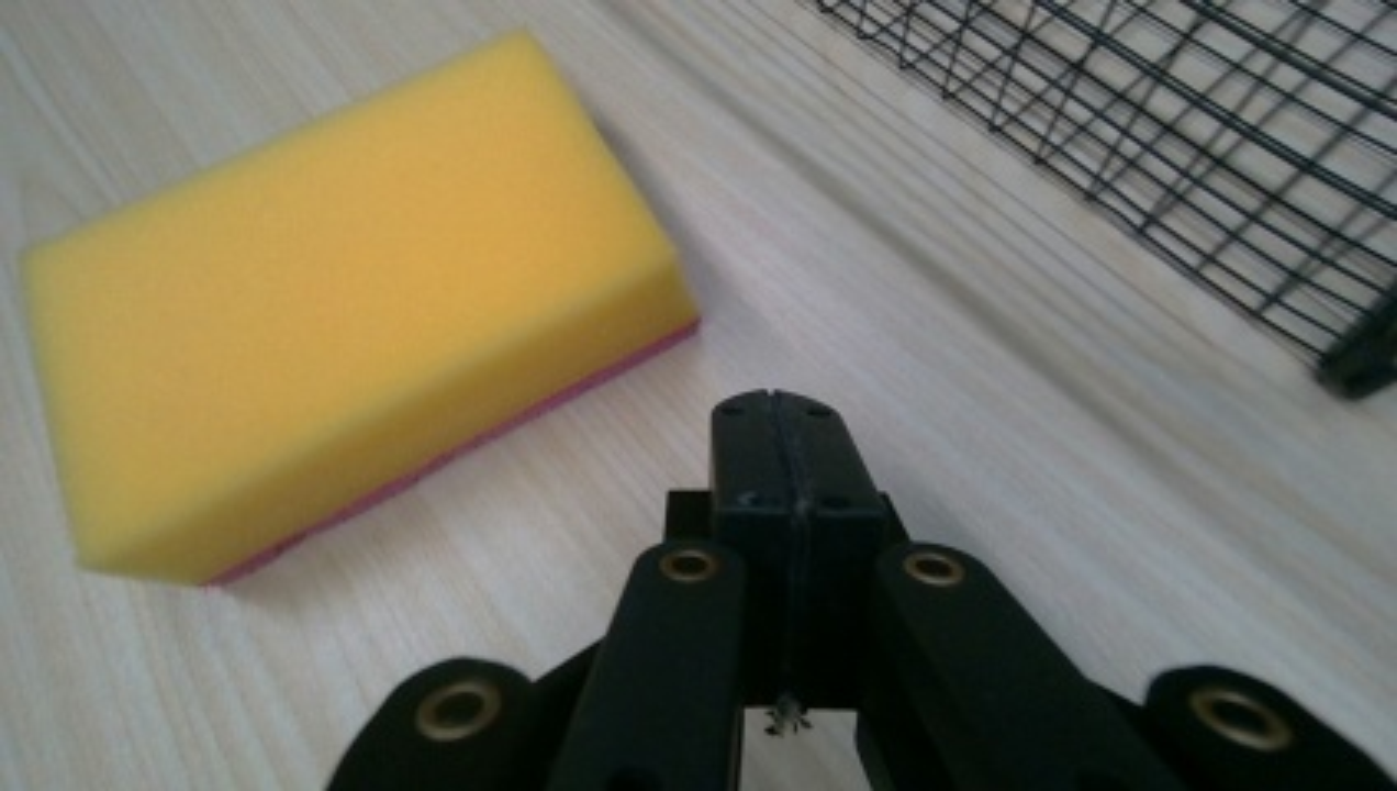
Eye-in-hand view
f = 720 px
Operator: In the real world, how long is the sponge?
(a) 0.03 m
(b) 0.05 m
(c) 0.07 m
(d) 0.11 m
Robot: d
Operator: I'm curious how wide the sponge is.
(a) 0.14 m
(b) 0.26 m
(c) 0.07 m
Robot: c
